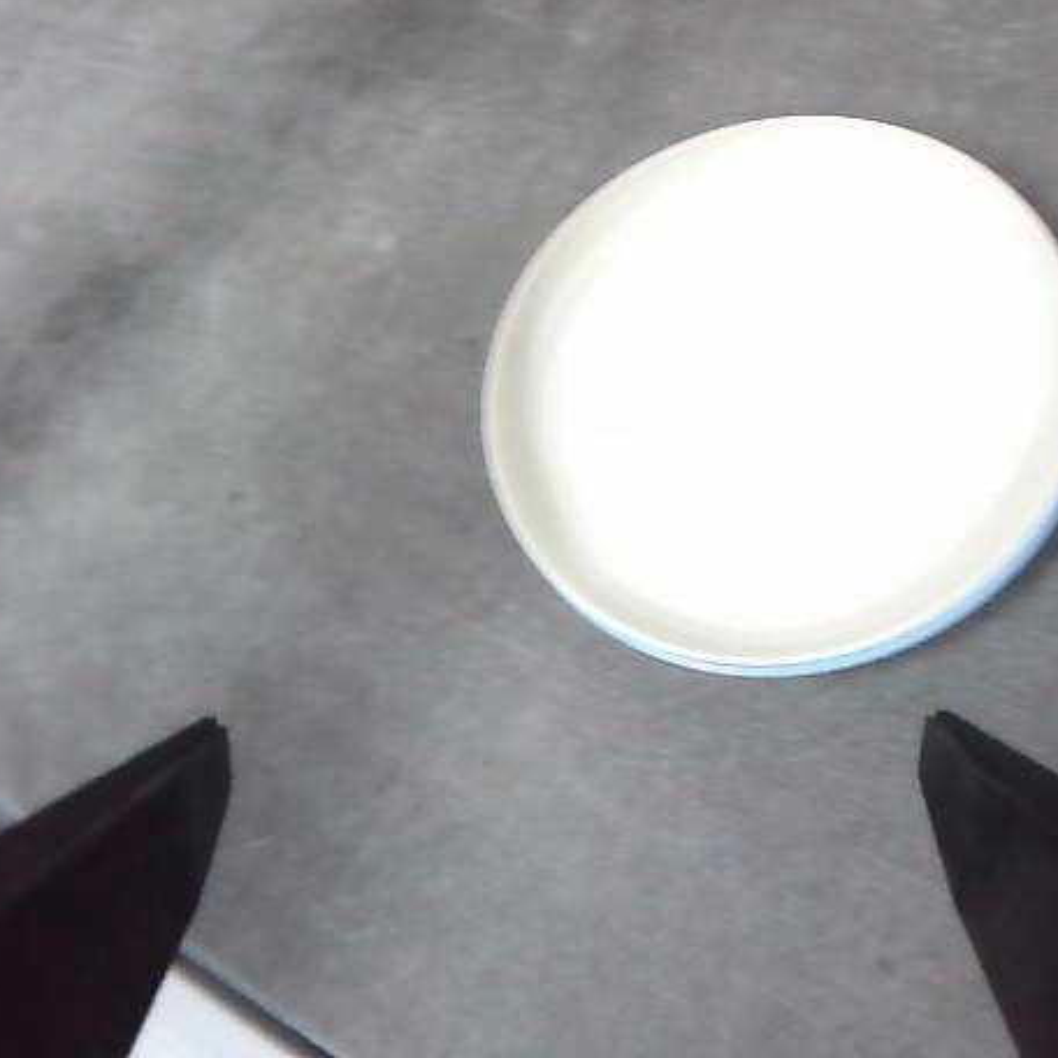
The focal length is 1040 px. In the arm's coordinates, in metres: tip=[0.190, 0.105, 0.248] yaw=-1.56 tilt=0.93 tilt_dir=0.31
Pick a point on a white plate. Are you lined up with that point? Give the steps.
White plate: pixel (792, 367)
Where the gripper would land, going straight down: (858, 946)
Error right in the picture ≈ 0.002 m
Error up in the picture ≈ 0.197 m
Picture right, in the arm's axes = (cos(yaw), sin(yaw)) = (cos(-1.56), sin(-1.56)) = (0.011, -1.000)
Picture up, in the arm's axes = (-sin(yaw), cos(yaw)) = (1.000, 0.011)
Move = error right × picture right + error up × picture up = 0.002 × (0.011, -1.000) + 0.197 × (1.000, 0.011) = (0.197, 0.000) m
New position = tip + move = (0.190, 0.105) + (0.197, 0.000) = (0.387, 0.105) m
Distance to move = √(0.197² + 0.000²) = 0.197 m
Lined up (within 0.02 m)? 0.197 ≥ 0.02, so no
